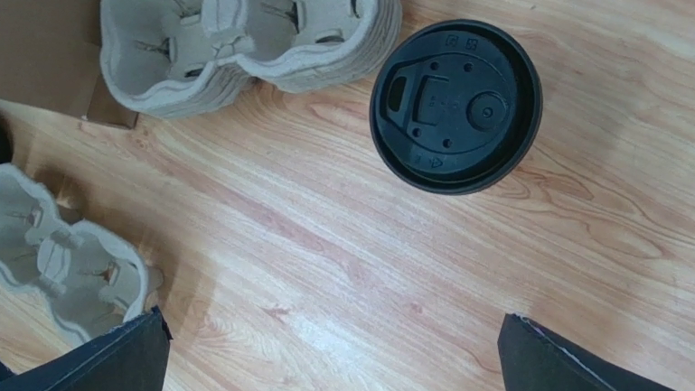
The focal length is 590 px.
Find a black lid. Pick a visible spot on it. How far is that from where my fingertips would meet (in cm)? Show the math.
Where the fingertips would meet: at (330, 326), depth ~ 14.9 cm
Black lid: at (455, 107), depth ~ 28.9 cm
Forward = object depth - fingertip depth = 28.9 - 14.9 = 14.0 cm
Right of the fingertips ~ 6.1 cm
Down from the fingertips ~ -9.3 cm
Distance = sqrt(forward**2 + right**2 + down**2) = sqrt(14.0**2 + 6.1**2 + (-9.3)**2) = 17.9 cm
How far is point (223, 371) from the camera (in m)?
0.48
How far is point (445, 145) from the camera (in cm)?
29.2
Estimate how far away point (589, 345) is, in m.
0.36
